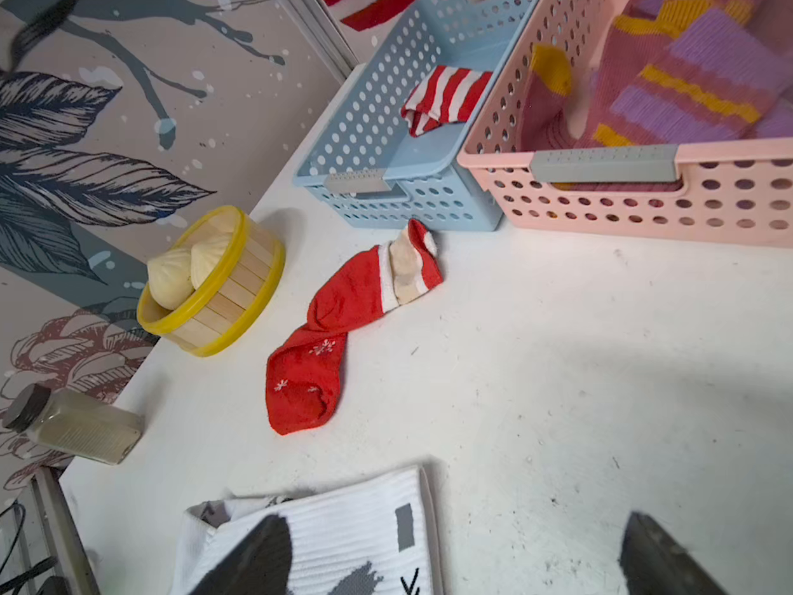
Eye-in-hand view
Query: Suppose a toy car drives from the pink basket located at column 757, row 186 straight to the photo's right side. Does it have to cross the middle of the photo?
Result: no
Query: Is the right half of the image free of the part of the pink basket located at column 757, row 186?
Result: no
